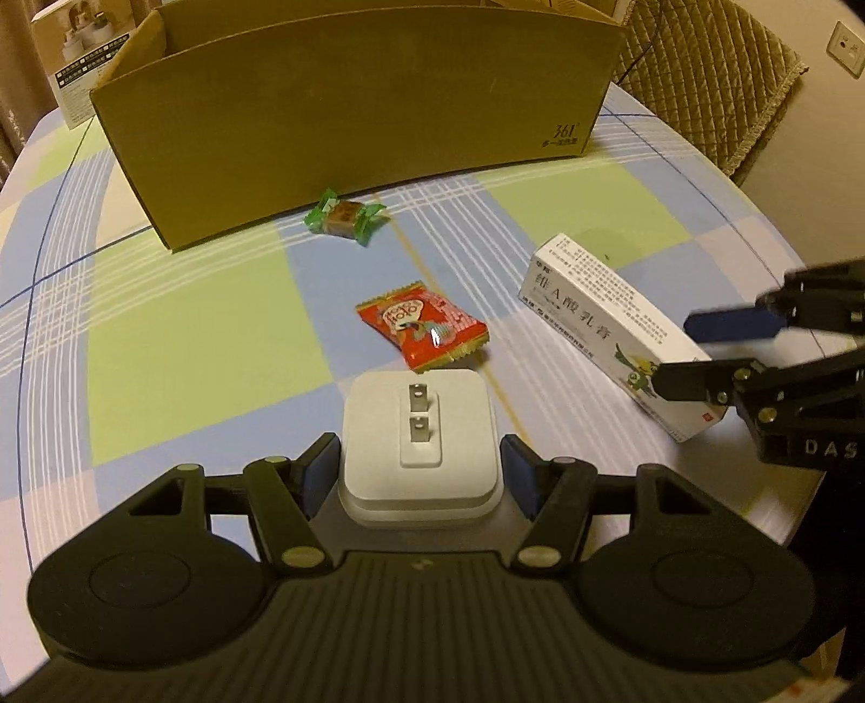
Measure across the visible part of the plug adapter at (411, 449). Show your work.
True size ≈ 5.4 cm
Edges: (342, 451), (497, 447)
Size in the image = √((497 - 342)² + (451 - 447)²) = 155 px
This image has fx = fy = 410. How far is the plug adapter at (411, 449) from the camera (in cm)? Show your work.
Depth = focal length · true size / size in the image = 410 · 5.4 / 155 = 14.3 cm
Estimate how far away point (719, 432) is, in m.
0.190
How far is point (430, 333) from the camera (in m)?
0.190
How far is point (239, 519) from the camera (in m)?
0.154
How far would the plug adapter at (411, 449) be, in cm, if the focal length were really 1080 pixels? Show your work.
Depth = focal length · true size / size in the image = 1080 · 5.4 / 155 = 37.6 cm
